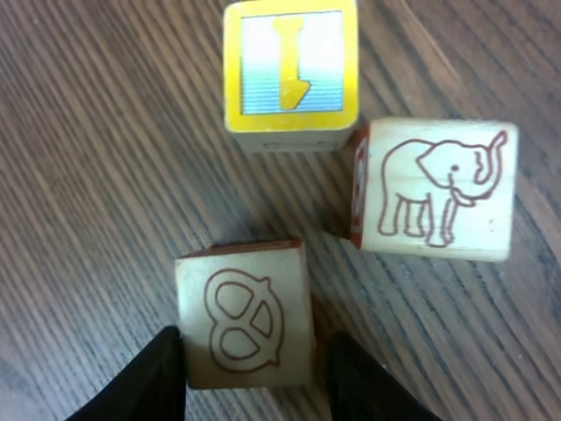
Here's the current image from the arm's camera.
Of the wooden counter near (36, 176) and the yellow-framed cube near (291, 73), the one nearer the lens is the yellow-framed cube.
The vector from the pretzel cube near (243, 315) to the yellow-framed cube near (291, 73) has a length of 5.4 centimetres.
The actual distance between the elephant cube near (435, 190) and the surface at (241, 139) is close to 4.5 centimetres.
In this photo, of the surface at (437, 150) and the surface at (323, 164), the one closer to the camera is the surface at (437, 150).
Between the surface at (241, 139) and the surface at (214, 16), the greater distance from the camera belongs to the surface at (214, 16).
Taking depth into account, the wooden counter near (36, 176) and the surface at (323, 164) are 9.3 centimetres apart.
The elephant cube near (435, 190) has a depth from the camera of 8.0 centimetres.
